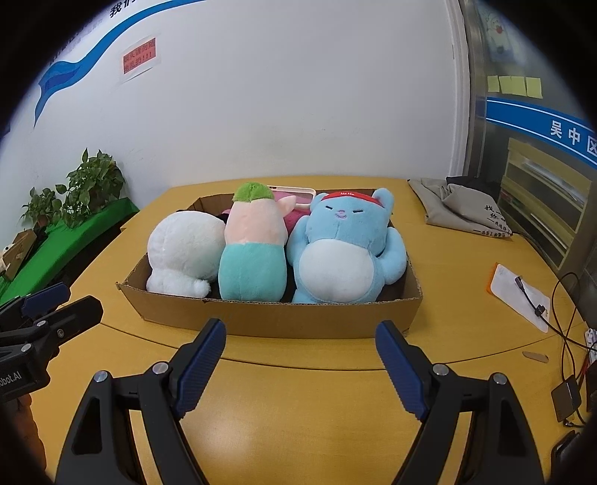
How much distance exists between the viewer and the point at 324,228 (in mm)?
300

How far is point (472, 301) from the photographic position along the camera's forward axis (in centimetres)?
32.3

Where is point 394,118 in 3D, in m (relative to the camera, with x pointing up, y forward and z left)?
(0.533, 0.709, -0.360)

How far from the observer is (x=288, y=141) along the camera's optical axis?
0.819m

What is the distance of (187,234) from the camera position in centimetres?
31.4

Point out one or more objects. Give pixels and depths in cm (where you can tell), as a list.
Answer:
- cable (520, 284)
- shallow cardboard box (269, 317): 27.2 cm
- red headband (352, 194): 31.1 cm

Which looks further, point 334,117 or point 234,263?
point 334,117

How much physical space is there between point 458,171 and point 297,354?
983mm

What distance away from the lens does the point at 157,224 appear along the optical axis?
64.0 cm

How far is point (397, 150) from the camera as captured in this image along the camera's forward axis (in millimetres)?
784

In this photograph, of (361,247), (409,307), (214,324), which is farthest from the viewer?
(361,247)

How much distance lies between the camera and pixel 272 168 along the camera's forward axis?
2.917ft

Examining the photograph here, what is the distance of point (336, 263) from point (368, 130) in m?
0.719

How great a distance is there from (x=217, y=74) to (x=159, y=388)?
1005mm

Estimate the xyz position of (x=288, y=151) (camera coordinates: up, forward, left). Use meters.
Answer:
(0.420, 0.841, 0.044)

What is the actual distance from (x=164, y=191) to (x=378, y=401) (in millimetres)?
1132

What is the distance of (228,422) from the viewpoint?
0.210m

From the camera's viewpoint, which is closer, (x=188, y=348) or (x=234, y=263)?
(x=188, y=348)
